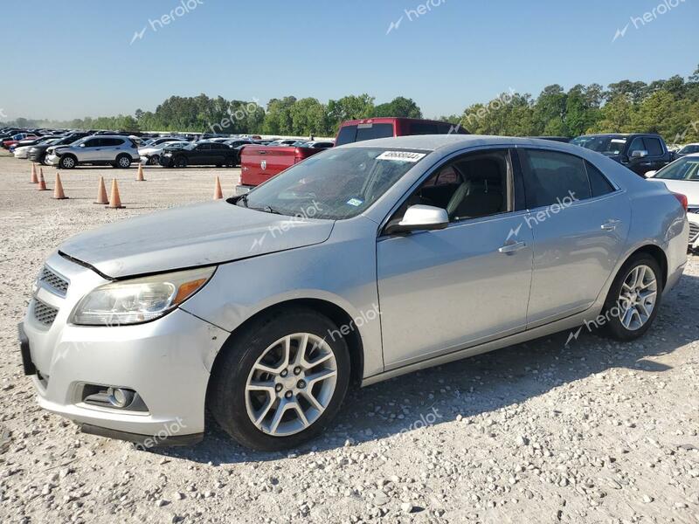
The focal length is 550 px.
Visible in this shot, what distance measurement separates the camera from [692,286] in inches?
247

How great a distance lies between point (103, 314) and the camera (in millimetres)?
2568

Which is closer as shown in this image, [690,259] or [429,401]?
[429,401]

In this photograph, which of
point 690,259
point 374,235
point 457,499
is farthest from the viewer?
point 690,259

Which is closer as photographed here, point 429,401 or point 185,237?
point 185,237

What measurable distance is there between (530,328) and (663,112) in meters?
51.9

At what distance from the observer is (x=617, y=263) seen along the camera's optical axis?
4238 mm

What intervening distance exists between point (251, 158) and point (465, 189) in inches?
262

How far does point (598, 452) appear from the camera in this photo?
298 centimetres

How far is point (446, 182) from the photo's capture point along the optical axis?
3756 mm

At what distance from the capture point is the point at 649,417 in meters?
3.37

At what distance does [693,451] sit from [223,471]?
2539 mm

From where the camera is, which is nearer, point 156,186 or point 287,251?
point 287,251

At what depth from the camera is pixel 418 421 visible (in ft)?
10.8

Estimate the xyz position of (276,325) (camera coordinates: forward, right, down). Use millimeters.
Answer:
(2754, -366, 318)

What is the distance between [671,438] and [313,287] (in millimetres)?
2234

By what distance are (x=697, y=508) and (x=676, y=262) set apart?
9.12 ft

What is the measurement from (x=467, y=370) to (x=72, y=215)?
10449 mm

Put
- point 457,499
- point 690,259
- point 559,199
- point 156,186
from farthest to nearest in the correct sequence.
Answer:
point 156,186
point 690,259
point 559,199
point 457,499

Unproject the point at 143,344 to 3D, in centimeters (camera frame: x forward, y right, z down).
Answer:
(249, -94, 38)

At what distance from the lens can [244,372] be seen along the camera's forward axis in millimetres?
2693

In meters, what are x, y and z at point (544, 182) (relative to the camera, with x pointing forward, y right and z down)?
(3.95, 1.41, -0.58)

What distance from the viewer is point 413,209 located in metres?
3.12
